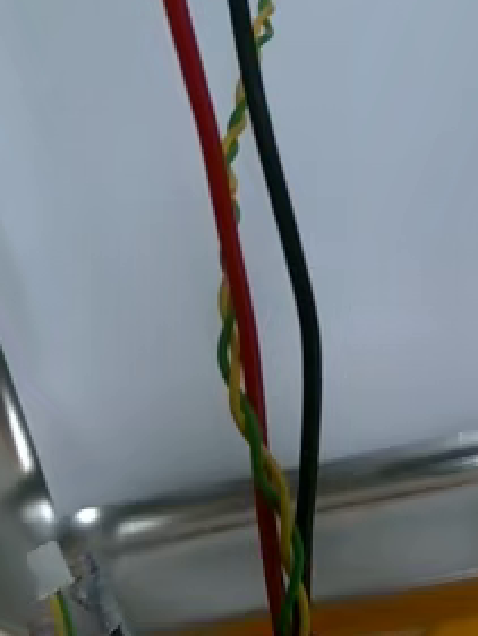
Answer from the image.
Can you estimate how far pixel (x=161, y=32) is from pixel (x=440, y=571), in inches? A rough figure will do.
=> About 5 inches, straight-line.
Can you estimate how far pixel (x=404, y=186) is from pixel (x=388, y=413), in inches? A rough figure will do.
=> About 2 inches, straight-line.
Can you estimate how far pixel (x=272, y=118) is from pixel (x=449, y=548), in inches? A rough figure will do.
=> About 4 inches, straight-line.
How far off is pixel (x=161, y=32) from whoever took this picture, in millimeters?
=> Looks like 182 millimeters.
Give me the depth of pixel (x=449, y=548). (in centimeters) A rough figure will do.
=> Pixel (x=449, y=548) sits about 19 centimeters away.
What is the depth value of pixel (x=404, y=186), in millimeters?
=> Maybe 189 millimeters.
